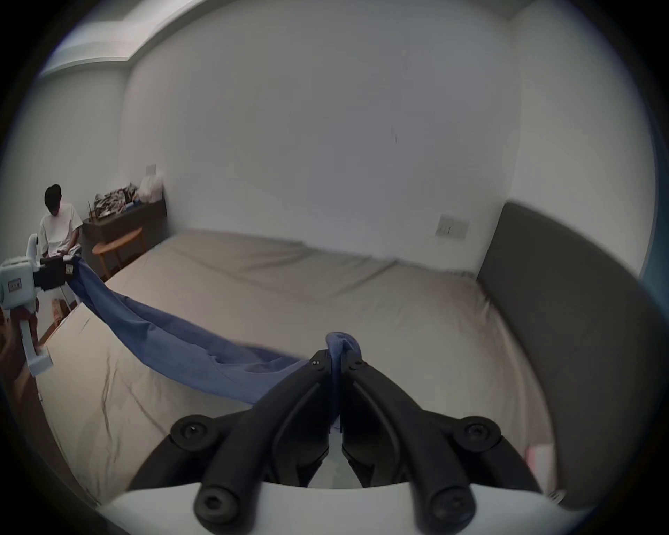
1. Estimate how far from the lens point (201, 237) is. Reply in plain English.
It's roughly 108 cm from the lens.
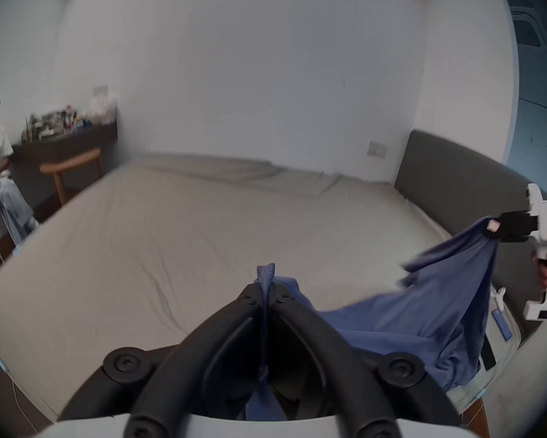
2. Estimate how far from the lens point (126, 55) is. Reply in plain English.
It's roughly 78 cm from the lens.
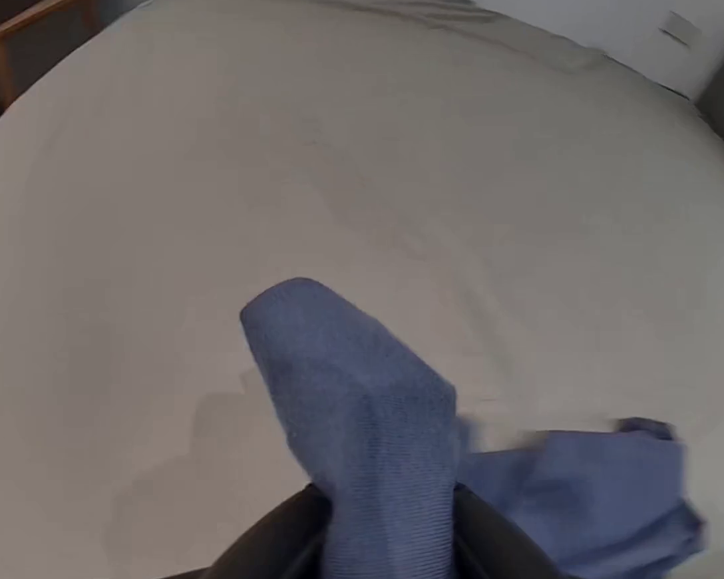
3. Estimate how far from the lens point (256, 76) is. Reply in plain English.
It's roughly 50 cm from the lens.
